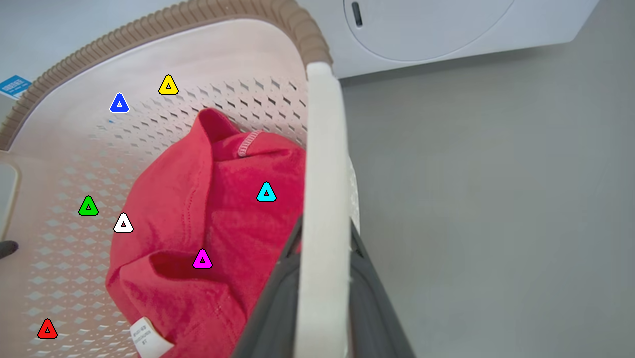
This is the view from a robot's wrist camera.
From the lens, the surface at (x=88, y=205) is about 22.1 cm away.
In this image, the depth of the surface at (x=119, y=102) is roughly 18.2 cm.
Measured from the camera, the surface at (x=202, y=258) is 17.0 cm away.
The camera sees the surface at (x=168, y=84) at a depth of 16.2 cm.
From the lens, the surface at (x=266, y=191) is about 16.7 cm away.
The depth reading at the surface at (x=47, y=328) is 18.3 cm.
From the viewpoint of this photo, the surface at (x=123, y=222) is 17.8 cm away.
